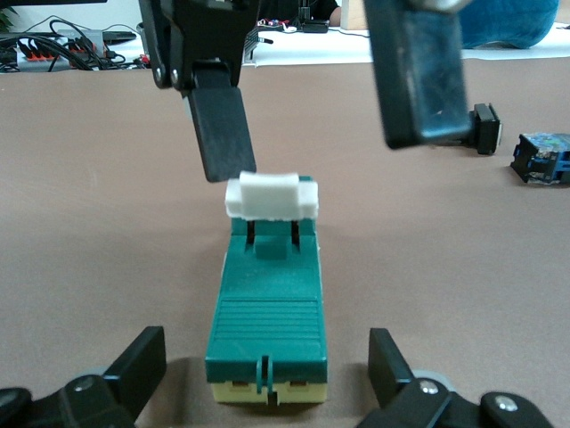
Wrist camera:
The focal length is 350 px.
Estimate depth: the switch at (267, 312).
About 134 mm.
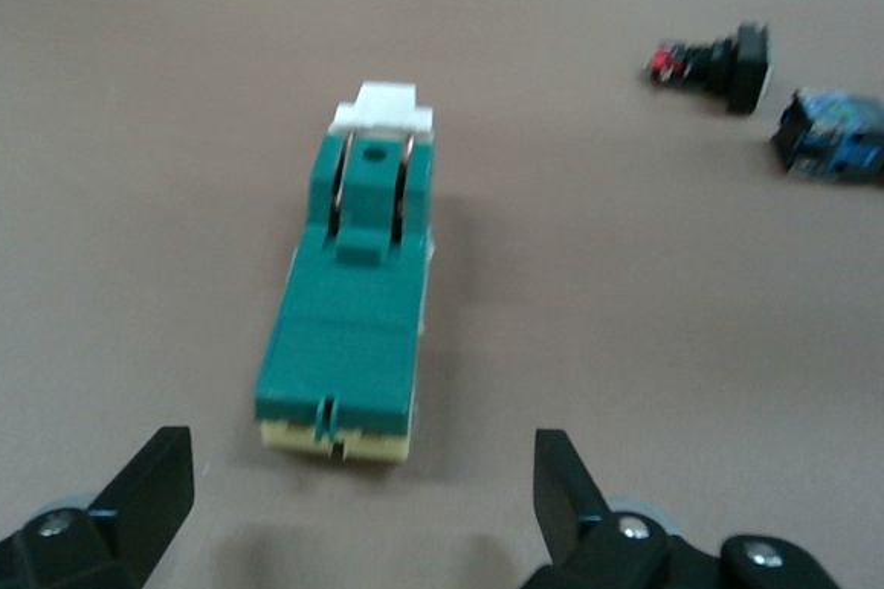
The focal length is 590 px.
Estimate depth: the load switch at (354, 298).
About 184 mm.
